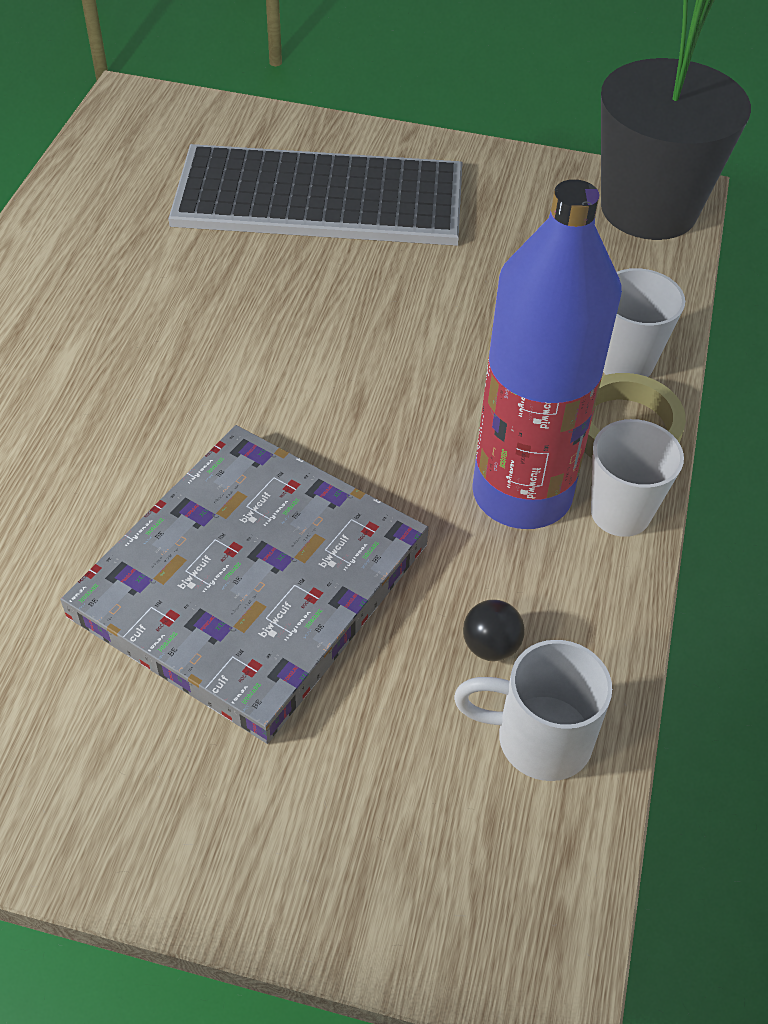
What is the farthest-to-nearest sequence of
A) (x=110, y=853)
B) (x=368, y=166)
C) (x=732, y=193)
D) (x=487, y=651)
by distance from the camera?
(x=732, y=193), (x=368, y=166), (x=487, y=651), (x=110, y=853)

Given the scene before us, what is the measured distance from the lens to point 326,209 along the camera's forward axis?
1.247m

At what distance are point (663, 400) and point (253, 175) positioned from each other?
0.510 meters

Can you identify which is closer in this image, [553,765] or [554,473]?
[553,765]

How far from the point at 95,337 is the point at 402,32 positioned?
6.178 feet

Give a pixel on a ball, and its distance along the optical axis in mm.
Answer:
(493, 630), 896 mm

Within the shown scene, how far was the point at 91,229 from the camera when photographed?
4.072 ft

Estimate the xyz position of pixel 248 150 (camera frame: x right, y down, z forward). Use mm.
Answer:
(-148, -395, 1304)

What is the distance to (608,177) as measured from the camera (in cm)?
122.5

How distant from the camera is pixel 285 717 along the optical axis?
88.7cm

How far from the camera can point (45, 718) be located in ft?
2.921

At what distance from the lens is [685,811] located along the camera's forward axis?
1.576 m

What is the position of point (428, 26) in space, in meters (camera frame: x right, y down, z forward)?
(0.103, -1.125, 2.763)

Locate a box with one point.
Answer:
(247, 579)

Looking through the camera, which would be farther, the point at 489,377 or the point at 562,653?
the point at 489,377

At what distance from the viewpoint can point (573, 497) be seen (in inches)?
40.71

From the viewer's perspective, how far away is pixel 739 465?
1953 millimetres

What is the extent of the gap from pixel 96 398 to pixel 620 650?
20.50 inches

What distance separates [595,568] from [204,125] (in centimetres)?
72.1
